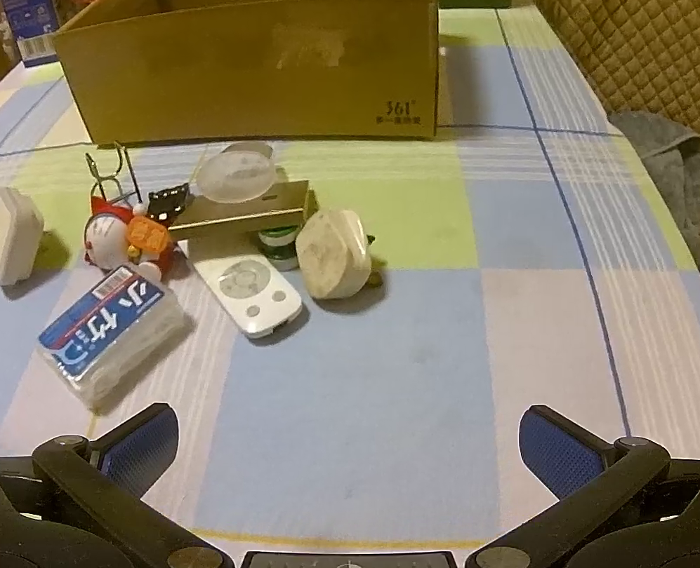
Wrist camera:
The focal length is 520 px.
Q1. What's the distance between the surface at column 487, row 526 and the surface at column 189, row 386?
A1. 17.6 cm

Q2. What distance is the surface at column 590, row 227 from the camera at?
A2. 34.8 cm

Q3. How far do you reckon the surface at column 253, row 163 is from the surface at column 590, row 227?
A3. 24.0 cm

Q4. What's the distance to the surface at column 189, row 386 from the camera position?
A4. 28.4 cm

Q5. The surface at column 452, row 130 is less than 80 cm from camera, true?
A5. yes

